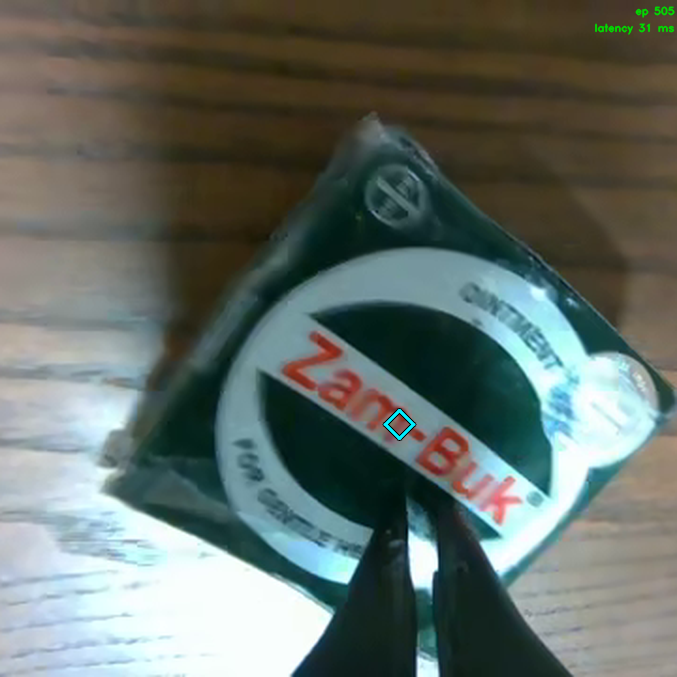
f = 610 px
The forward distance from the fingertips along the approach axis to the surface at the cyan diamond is 0.8 cm.
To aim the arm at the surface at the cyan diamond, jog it 0.0 cm to the left and 2.0 cm up.
